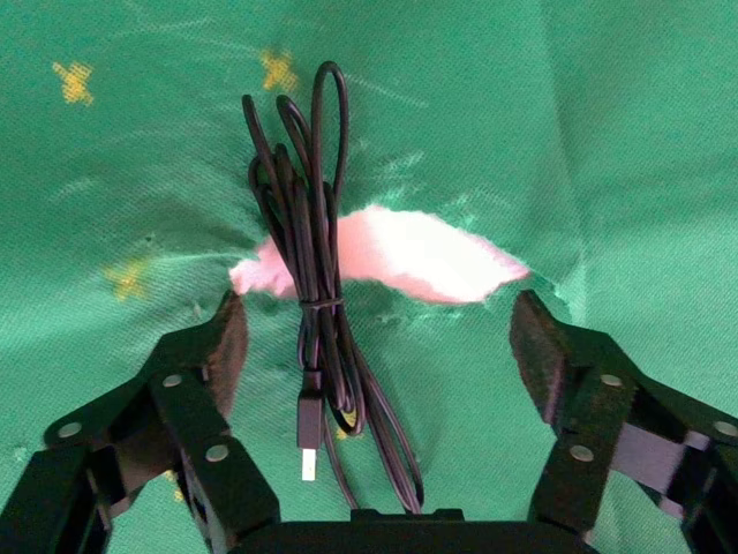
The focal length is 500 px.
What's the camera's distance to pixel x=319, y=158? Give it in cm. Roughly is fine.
17
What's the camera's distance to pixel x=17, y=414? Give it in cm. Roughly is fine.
17
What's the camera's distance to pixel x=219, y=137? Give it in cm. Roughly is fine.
17
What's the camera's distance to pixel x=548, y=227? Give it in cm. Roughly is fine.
19
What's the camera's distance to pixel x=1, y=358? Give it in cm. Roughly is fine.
17
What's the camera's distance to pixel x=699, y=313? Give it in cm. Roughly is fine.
19
